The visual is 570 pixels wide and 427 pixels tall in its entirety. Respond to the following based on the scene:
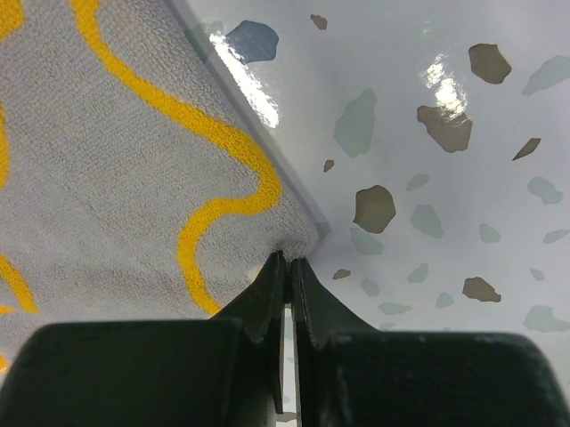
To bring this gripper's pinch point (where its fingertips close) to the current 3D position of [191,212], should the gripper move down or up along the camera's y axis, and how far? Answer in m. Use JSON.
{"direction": "up", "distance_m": 0.021}

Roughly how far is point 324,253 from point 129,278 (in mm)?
93

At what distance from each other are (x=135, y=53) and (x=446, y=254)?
0.132 metres

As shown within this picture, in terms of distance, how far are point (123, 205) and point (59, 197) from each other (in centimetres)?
2.7

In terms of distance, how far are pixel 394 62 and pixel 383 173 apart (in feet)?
0.120

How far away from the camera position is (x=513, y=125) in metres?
0.107

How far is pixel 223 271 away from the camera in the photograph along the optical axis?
157mm

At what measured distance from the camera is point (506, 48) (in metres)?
0.096

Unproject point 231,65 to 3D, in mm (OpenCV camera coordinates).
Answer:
(-19, -48, 108)

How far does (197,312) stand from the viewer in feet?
0.566

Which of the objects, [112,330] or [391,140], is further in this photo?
[391,140]

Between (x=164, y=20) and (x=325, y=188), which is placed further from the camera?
(x=325, y=188)

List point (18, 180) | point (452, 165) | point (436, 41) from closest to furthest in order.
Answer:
point (436, 41) → point (452, 165) → point (18, 180)

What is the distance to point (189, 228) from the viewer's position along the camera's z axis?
146mm

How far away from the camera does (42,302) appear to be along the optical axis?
17.8 centimetres

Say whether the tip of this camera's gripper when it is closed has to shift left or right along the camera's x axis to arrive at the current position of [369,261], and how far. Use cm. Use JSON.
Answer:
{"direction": "right", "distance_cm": 3.4}

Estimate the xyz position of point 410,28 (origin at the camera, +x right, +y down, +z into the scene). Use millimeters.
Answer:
(33, -53, 96)

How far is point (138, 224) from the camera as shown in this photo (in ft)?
0.483

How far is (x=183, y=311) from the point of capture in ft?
0.568

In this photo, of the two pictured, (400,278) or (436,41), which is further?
(400,278)

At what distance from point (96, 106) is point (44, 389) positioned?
11.6 cm

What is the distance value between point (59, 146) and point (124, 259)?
55mm

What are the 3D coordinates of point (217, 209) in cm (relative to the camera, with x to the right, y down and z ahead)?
(-2.9, -0.4, 13.9)

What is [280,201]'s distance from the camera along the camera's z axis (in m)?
0.133

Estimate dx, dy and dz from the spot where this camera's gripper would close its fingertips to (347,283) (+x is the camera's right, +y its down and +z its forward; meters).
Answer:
(0.026, 0.011, 0.006)

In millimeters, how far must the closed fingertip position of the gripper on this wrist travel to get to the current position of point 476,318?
90

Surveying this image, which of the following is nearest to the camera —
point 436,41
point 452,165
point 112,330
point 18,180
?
point 112,330
